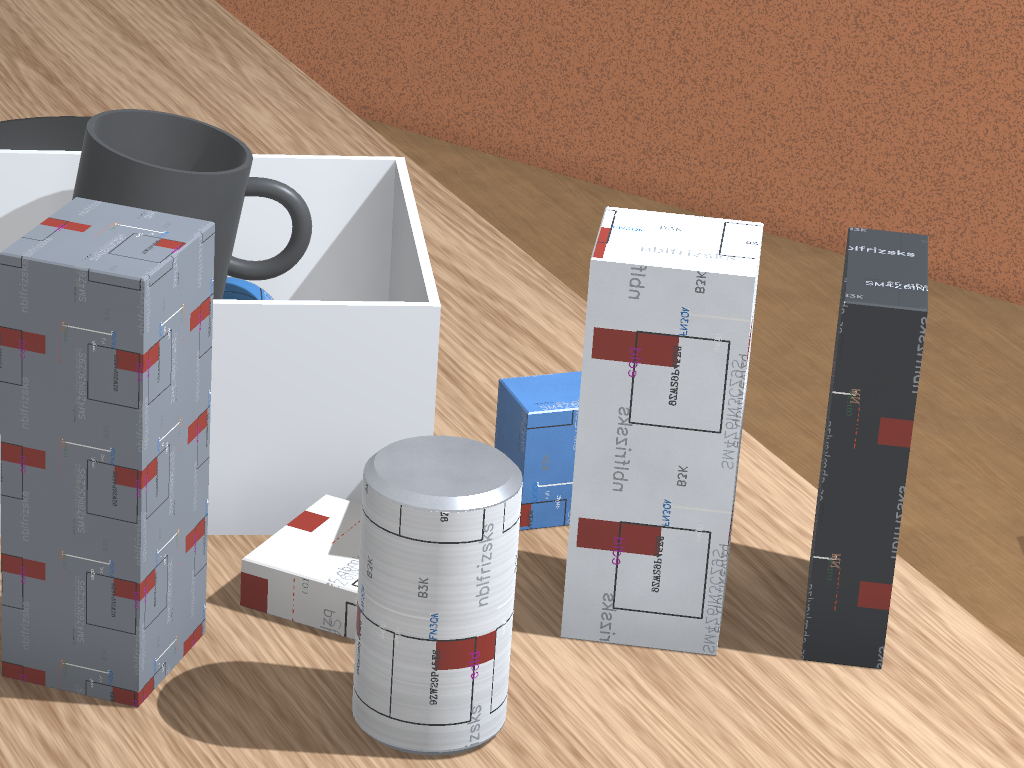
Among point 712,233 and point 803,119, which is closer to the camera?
point 712,233

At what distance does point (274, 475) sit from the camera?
1.446m

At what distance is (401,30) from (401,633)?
325.0 cm

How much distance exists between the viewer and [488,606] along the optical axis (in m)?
1.260

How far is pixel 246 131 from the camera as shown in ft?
6.472

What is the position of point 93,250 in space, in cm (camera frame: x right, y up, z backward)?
(-17.1, 5.5, -124.8)

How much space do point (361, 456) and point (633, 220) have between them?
19.1 centimetres

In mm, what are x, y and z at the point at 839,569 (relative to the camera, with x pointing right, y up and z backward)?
(146, -83, -1358)

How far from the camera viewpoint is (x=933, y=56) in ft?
13.067

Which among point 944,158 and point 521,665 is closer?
point 521,665

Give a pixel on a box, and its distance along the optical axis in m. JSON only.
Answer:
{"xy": [866, 446], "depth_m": 1.333}

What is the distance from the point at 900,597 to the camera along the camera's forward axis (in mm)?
1441

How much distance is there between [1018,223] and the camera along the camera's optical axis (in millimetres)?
3991

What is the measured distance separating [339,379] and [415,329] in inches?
1.70

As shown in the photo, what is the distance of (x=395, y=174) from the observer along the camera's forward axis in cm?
159.5

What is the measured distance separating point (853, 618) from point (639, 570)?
99mm

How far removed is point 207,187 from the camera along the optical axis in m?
1.480

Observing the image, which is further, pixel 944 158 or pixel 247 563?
pixel 944 158
